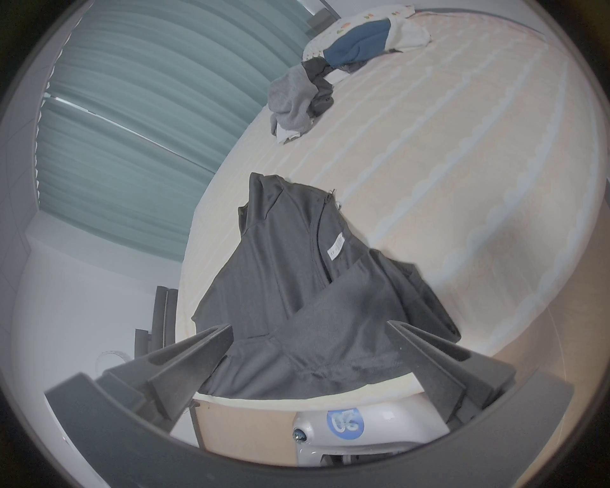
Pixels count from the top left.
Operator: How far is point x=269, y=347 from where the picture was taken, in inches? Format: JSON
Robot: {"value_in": 8.5}
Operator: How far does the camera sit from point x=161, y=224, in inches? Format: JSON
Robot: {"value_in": 64.6}
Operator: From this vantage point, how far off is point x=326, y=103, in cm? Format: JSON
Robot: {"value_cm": 31.9}
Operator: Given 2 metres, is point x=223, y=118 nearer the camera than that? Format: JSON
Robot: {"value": true}
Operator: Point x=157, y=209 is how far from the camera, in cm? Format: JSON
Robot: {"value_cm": 148.3}
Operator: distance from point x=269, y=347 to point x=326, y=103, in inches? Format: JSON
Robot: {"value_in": 20.1}
